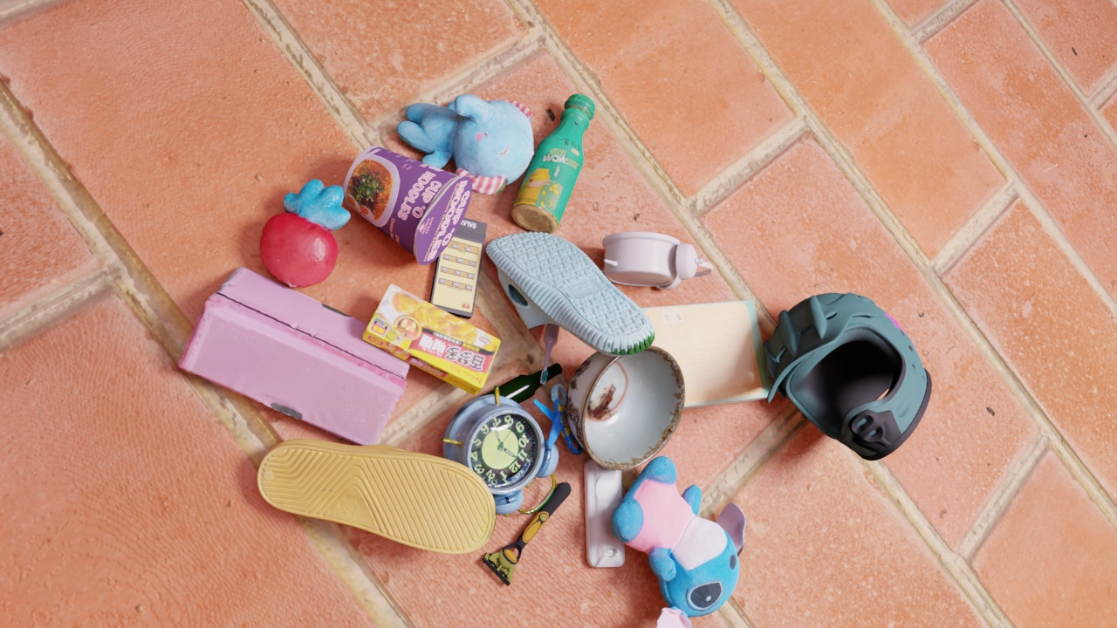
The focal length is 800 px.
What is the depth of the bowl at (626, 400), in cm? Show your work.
Edges: (626, 355), (626, 469)
Actual size across the view ≈ 14.4 cm
Size in the image = 469 - 355 = 114 px
Distance = focal length × actual size / size in the image = 800 × 14.4 / 114 = 101.1 cm
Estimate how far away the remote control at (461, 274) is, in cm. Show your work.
Edges: (465, 219), (450, 313)
Actual size across the view ≈ 12.4 cm
Size in the image = √((465 - 450)² + (313 - 219)²) = 95 px
Distance = focal length × actual size / size in the image = 800 × 12.4 / 95 = 104.4 cm
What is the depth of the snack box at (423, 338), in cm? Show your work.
Edges: (374, 311), (490, 370)
Actual size across the view ≈ 15.5 cm
Size in the image = √((490 - 374)² + (370 - 311)²) = 130 px
Distance = focal length × actual size / size in the image = 800 × 15.5 / 130 = 95.4 cm
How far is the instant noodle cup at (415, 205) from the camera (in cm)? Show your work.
Edges: (342, 185), (459, 225)
Actual size across the view ≈ 15.0 cm
Size in the image = √((459 - 342)² + (225 - 185)²) = 124 px
Distance = focal length × actual size / size in the image = 800 × 15.0 / 124 = 96.8 cm
